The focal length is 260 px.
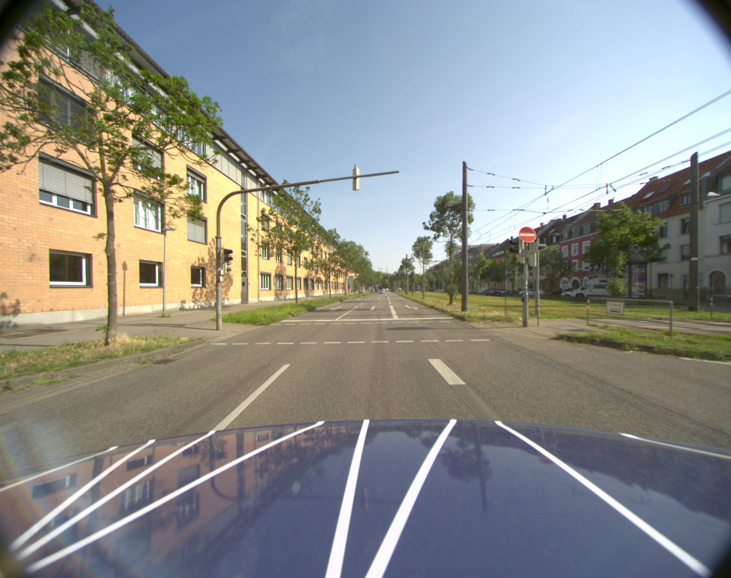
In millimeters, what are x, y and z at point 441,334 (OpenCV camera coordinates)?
(2573, 1481, 8844)

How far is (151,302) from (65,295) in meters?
4.03

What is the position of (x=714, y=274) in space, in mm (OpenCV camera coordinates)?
(39706, -2008, 29343)

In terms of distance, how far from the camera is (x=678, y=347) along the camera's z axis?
6.15m

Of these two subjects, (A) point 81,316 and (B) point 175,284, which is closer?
(A) point 81,316

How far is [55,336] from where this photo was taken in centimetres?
847

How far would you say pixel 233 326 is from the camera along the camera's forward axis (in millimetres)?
11057

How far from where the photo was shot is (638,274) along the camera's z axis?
2655 cm

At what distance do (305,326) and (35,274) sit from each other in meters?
10.4

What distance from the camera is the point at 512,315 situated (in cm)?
1288

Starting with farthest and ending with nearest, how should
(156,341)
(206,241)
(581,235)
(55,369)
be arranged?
(581,235)
(206,241)
(156,341)
(55,369)

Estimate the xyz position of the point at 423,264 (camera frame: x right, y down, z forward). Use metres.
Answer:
(7.09, -3.38, 32.27)

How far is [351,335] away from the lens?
30.3 ft

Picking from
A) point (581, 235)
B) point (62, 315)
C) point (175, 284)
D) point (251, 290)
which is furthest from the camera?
point (581, 235)

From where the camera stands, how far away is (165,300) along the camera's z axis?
1574 cm

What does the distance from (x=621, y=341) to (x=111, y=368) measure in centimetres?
1217

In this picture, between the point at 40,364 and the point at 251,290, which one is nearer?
the point at 40,364

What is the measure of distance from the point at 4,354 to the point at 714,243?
175ft

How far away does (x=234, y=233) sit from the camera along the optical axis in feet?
75.1

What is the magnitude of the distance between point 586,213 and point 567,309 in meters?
52.6

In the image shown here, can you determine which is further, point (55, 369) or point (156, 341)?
point (156, 341)

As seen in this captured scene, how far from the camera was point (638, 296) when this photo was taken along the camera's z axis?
26.6 m

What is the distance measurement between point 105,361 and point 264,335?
4665mm
